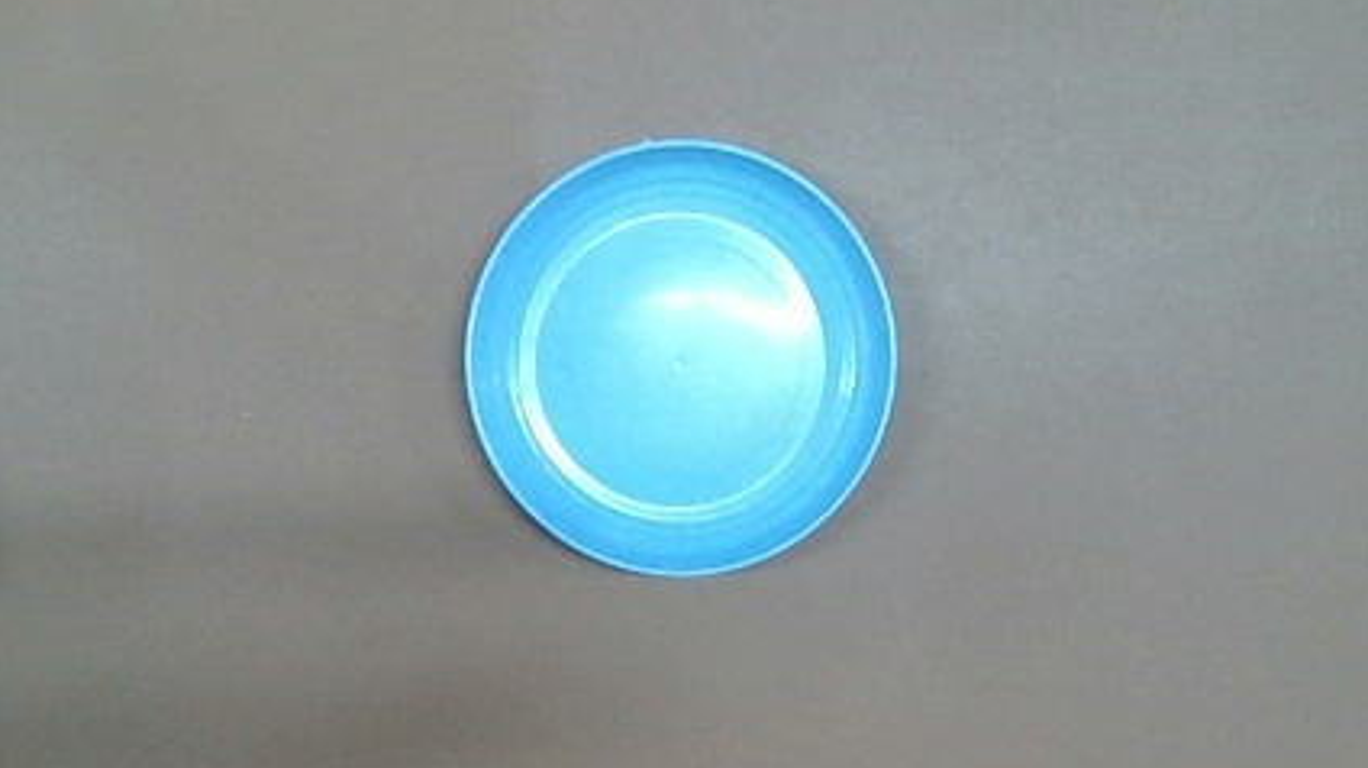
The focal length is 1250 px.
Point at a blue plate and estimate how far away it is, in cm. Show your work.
Pixel: (682, 317)
Edge pixels: (466, 358), (895, 358)
Apparent size = 895 - 466 = 429 px
Real size ≈ 19.7 cm
Distance from the camera = focal length × real size / apparent size = 1250 × 19.7 / 429 = 57.4 cm
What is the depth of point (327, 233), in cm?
58.5
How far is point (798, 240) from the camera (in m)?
0.573
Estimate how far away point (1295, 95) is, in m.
0.576
